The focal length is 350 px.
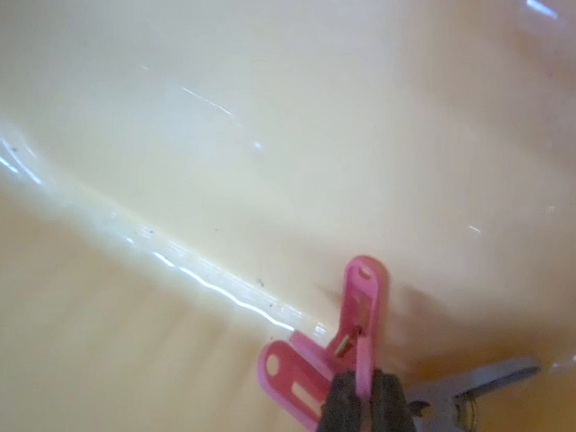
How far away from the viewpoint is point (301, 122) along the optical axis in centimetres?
9.5

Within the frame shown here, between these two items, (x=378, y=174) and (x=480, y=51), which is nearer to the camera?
(x=480, y=51)

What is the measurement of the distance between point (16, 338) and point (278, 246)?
0.275 feet

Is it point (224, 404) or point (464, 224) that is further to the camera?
point (224, 404)

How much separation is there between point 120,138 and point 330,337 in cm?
9.3

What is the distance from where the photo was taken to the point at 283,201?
11.0cm

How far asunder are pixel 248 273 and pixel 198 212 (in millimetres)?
26

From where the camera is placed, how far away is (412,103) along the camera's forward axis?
0.270 feet

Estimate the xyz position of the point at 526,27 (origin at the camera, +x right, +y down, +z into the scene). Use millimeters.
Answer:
(52, -39, 67)

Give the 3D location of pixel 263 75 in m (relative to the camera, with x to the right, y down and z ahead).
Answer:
(-0.005, -0.034, 0.094)

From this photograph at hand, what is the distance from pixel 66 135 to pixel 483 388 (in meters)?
0.160

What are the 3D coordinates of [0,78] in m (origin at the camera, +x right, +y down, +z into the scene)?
(-0.087, -0.041, 0.131)

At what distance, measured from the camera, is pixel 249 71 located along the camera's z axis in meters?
0.095

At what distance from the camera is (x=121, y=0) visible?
10.1 centimetres

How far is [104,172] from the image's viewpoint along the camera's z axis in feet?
0.439

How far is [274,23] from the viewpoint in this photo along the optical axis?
0.087 m

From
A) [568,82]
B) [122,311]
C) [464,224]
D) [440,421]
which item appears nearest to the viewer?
[568,82]

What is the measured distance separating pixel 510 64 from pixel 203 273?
0.117 metres

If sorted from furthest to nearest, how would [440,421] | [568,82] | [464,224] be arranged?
[440,421]
[464,224]
[568,82]

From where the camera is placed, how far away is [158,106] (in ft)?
0.365

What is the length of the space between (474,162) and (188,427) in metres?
0.117

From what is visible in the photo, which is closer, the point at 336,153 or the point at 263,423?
the point at 336,153

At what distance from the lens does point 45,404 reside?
0.125 metres
